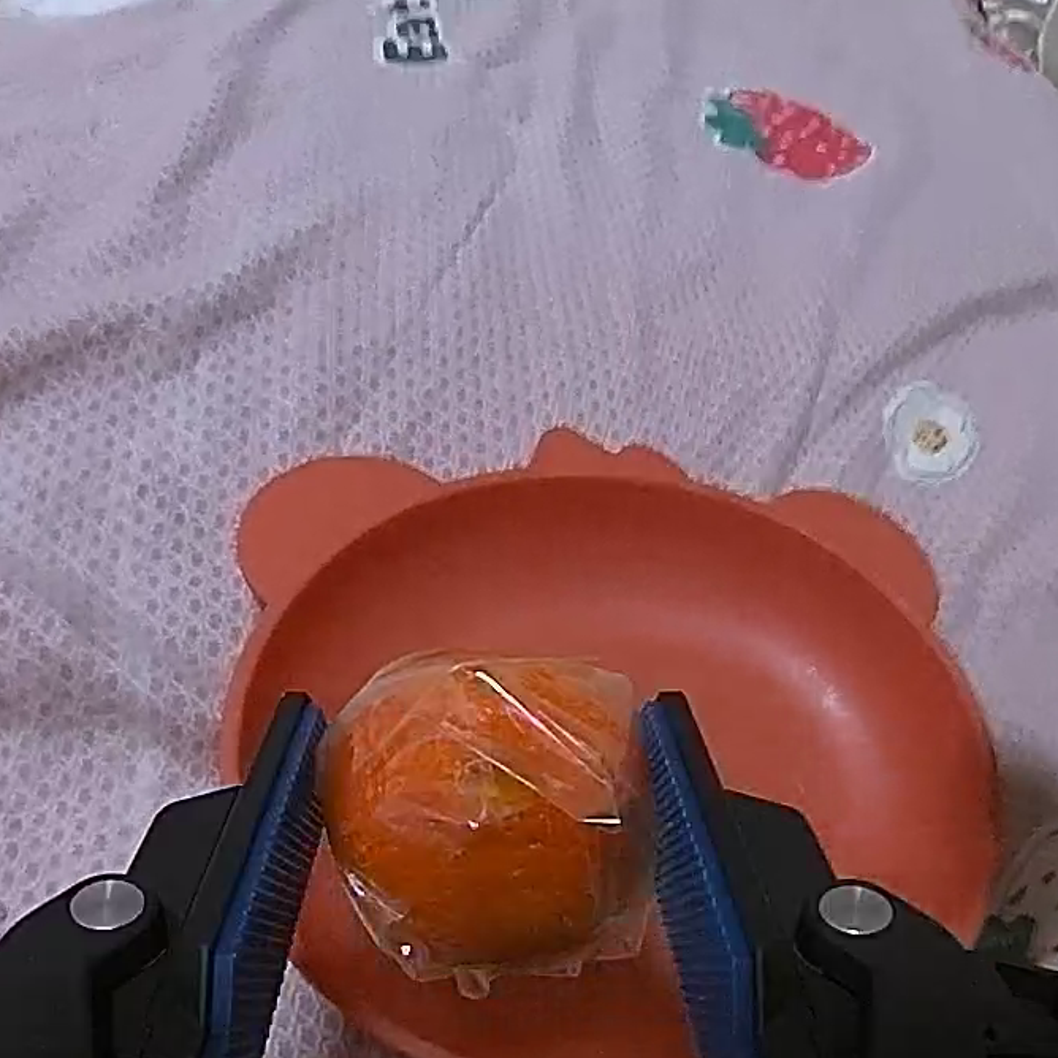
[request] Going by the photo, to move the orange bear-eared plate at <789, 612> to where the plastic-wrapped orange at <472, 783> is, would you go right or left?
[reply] Left
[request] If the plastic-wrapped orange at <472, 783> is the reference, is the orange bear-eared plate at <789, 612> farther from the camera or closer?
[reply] Farther
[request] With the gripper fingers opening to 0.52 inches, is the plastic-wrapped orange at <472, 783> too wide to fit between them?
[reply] Yep
